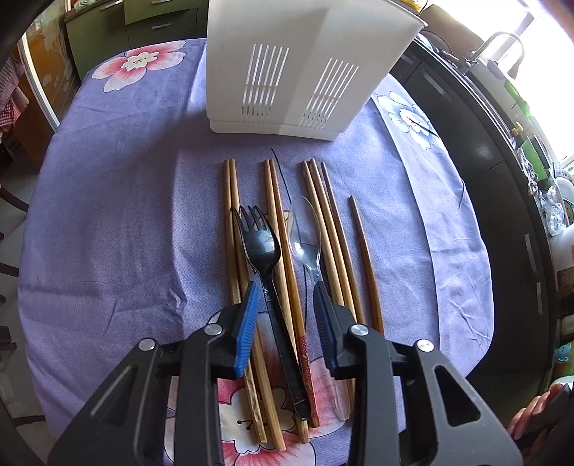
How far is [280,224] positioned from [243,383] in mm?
121

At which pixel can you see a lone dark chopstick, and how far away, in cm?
(362, 244), 18.1 cm

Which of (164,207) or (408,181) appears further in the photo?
(408,181)

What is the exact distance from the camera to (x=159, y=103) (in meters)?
0.181

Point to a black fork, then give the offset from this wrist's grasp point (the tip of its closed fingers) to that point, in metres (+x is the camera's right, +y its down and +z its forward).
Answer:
[259,244], offset (-0.017, -0.028, 0.019)

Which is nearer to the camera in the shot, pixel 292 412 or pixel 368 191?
pixel 292 412

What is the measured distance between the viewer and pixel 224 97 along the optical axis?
0.145 meters

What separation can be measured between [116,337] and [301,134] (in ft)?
0.777

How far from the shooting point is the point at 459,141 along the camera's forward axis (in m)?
0.484

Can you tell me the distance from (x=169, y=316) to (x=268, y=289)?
0.072 metres

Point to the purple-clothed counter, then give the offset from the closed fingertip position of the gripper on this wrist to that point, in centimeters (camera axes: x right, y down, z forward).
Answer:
(118, 214), offset (-13.2, -5.1, 0.9)

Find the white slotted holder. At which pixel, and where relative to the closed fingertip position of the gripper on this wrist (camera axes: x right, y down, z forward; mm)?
(297,64), offset (9, -153, -10)

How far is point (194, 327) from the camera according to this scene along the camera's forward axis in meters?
0.131

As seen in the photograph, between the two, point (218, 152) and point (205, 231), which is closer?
point (205, 231)

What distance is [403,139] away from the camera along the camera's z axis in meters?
0.259

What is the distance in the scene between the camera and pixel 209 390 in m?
0.050

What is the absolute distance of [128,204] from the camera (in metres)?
0.144

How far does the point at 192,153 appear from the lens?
171 millimetres

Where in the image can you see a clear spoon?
[305, 229]

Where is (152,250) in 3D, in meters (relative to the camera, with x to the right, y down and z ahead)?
(-0.095, 0.011, 0.138)

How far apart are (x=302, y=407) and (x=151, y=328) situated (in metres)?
0.119

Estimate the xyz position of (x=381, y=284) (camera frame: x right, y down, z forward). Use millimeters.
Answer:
(84, 43, 177)
